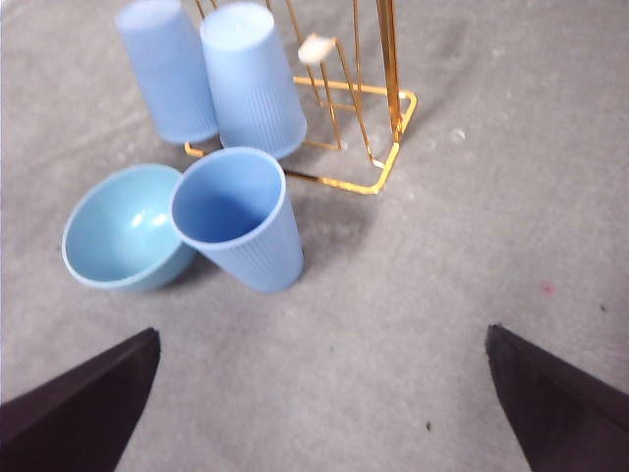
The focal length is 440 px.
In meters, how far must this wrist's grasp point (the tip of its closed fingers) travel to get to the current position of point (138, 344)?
0.048

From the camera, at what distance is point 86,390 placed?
9.0 cm

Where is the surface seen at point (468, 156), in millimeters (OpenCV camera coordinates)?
(131, -70, 399)

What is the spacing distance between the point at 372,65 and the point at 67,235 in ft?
1.138

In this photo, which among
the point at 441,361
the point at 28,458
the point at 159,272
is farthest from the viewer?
the point at 159,272

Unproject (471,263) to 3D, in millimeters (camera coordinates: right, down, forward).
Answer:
(117, 22, 349)

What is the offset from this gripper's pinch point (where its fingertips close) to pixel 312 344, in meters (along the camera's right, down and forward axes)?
(-0.009, 0.055, 0.219)

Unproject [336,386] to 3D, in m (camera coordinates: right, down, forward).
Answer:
(0.010, 0.111, 0.323)

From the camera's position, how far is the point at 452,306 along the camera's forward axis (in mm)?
335

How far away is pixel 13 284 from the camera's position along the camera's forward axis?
438 millimetres

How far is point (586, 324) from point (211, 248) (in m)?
0.260

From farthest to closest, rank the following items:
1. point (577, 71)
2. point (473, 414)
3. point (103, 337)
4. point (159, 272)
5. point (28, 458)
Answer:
point (577, 71)
point (103, 337)
point (159, 272)
point (473, 414)
point (28, 458)

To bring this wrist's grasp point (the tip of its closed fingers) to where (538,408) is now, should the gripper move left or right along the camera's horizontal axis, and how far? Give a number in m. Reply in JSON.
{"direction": "right", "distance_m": 0.046}

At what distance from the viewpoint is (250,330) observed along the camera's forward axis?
360 mm

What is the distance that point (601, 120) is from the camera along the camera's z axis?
388mm

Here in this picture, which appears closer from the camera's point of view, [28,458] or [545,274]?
[28,458]

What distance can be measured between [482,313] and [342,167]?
18.4 cm

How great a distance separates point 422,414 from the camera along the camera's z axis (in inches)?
11.89

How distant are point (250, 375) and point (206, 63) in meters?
0.242

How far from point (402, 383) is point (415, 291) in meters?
0.071

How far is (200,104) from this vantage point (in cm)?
40.0

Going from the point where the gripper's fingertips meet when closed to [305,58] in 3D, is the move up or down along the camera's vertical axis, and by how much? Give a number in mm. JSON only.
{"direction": "up", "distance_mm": 149}

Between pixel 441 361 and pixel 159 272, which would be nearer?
pixel 441 361

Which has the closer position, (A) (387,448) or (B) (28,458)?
(B) (28,458)

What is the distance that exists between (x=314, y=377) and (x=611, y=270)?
23.0 cm

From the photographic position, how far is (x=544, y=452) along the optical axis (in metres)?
0.096

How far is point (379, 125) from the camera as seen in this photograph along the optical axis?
441 millimetres
